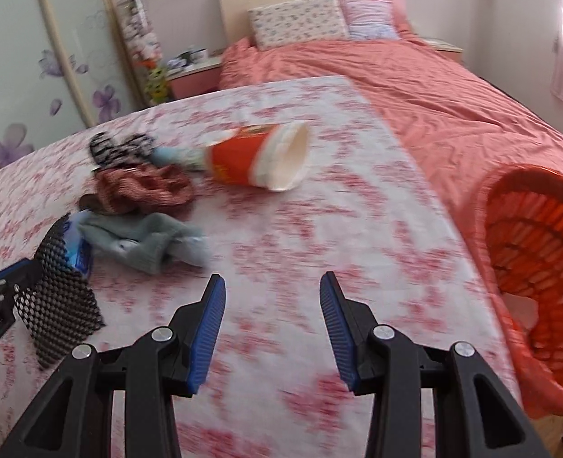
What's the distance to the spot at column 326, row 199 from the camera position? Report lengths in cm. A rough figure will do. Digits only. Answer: 22
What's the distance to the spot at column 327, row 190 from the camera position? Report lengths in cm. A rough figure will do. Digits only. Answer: 23
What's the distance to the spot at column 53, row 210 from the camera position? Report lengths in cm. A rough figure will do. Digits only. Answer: 27
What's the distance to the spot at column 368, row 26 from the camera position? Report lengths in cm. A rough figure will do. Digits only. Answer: 158
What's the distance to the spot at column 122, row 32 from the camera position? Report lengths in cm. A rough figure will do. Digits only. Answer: 156
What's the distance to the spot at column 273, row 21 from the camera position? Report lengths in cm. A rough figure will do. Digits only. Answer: 154
